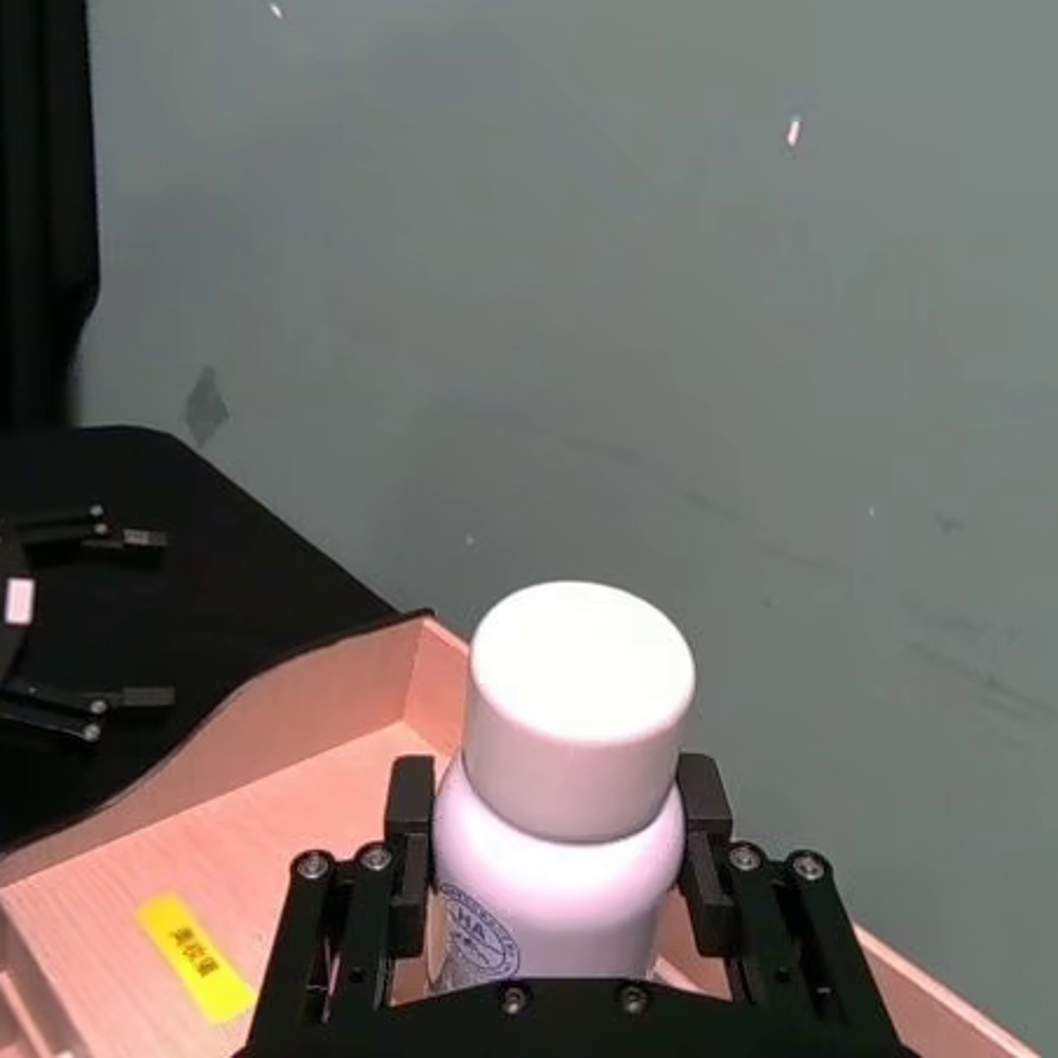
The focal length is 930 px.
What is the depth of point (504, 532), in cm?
58.4
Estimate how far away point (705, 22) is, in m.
0.439
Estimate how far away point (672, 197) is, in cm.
46.7
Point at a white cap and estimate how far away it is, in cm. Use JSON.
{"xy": [581, 670], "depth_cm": 13.3}
